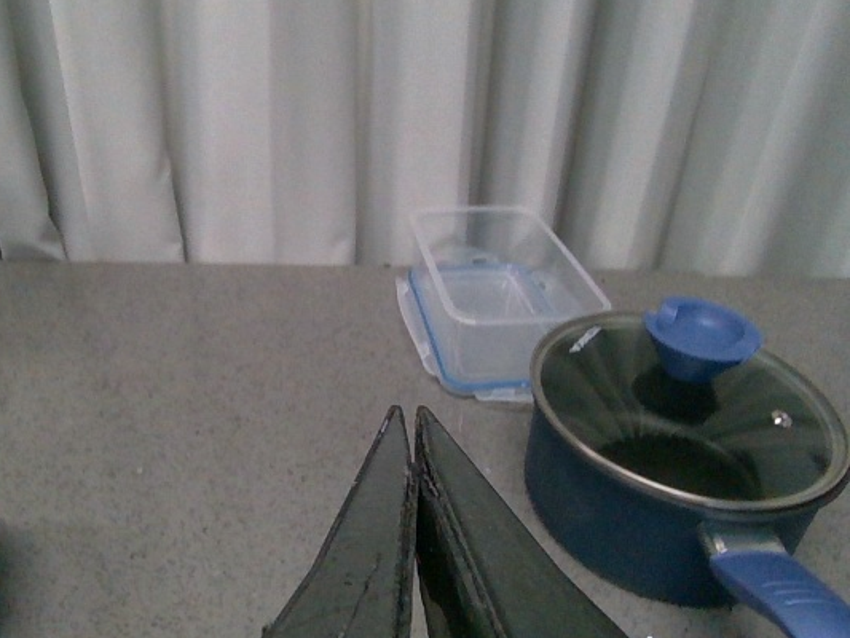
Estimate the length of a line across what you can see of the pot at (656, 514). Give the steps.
Real size ≈ 16.9 cm
Edge pixels: (687, 299), (687, 603)
Size in pixels = 603 - 299 = 304 px
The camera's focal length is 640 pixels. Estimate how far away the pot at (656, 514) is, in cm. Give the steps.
Distance from the camera = focal length * real size / size in pixels = 640 * 16.9 / 304 = 35.6 cm
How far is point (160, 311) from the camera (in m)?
0.622
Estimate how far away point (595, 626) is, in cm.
6.0
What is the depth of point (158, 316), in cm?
61.4
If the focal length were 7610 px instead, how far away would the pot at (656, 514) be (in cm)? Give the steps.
Distance from the camera = focal length * real size / size in pixels = 7610 * 16.9 / 304 = 423.1 cm
